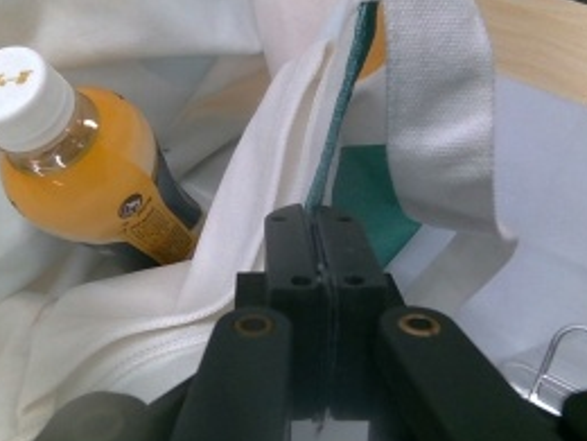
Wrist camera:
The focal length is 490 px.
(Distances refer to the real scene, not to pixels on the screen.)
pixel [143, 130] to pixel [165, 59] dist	0.068 m
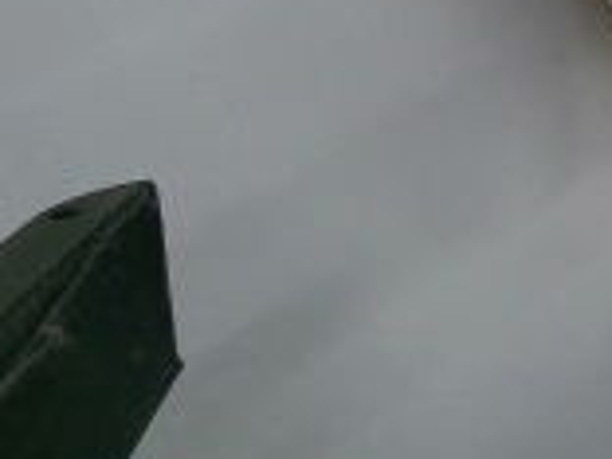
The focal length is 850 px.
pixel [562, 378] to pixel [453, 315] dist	0.024 m
